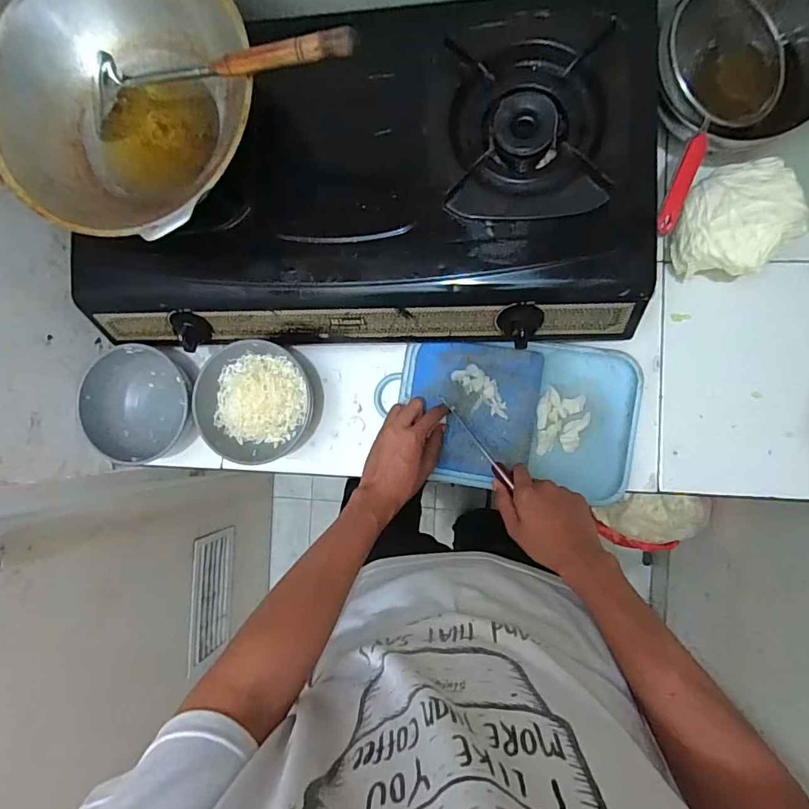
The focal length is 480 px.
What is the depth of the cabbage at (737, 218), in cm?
56.7
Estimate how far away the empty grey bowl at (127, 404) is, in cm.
68.1
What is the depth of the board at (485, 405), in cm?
63.5
